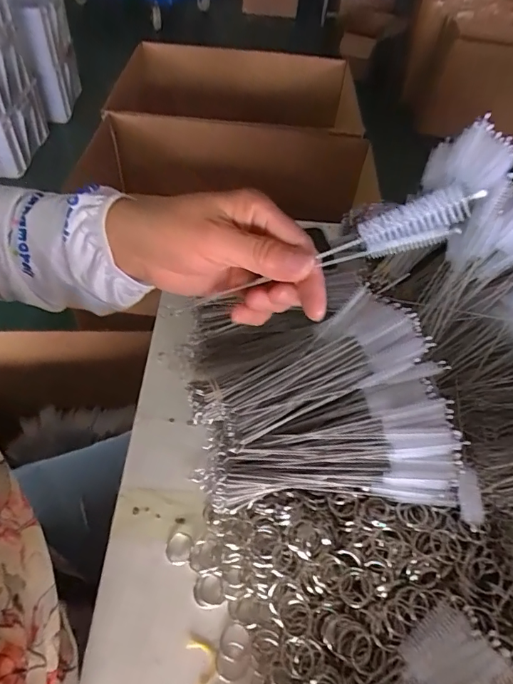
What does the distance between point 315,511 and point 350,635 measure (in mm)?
89

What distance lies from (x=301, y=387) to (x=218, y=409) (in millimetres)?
82

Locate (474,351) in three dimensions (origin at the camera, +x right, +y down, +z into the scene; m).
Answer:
(0.242, 0.010, 0.496)

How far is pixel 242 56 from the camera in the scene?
4.065ft

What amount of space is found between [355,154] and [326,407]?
0.81m

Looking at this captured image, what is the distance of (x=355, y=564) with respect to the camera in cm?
35.6

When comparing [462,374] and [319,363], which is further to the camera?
[462,374]

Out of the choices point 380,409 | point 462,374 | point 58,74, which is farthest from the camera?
point 58,74

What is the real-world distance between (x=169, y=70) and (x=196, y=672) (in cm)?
135.7

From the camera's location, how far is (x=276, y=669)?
33.6 cm

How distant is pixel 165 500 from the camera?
1.348 feet

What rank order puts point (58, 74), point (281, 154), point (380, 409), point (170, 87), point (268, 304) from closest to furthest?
point (268, 304)
point (380, 409)
point (281, 154)
point (170, 87)
point (58, 74)

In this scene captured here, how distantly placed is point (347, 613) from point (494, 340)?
1.049ft

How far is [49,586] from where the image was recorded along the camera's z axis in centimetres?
28.0

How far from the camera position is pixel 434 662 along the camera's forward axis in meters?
0.30

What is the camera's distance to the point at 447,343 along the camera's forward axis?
1.658 ft

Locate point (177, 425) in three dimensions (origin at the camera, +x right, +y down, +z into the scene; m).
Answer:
(-0.081, 0.086, 0.458)

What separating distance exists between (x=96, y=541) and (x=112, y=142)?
35.23 inches

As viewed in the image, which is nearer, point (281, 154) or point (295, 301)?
point (295, 301)

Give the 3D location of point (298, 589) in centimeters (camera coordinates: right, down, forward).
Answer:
(3.3, 19.4, 35.5)

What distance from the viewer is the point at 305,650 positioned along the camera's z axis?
0.34 metres

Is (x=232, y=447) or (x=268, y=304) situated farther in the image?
(x=232, y=447)

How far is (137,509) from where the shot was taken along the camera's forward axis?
0.40 metres
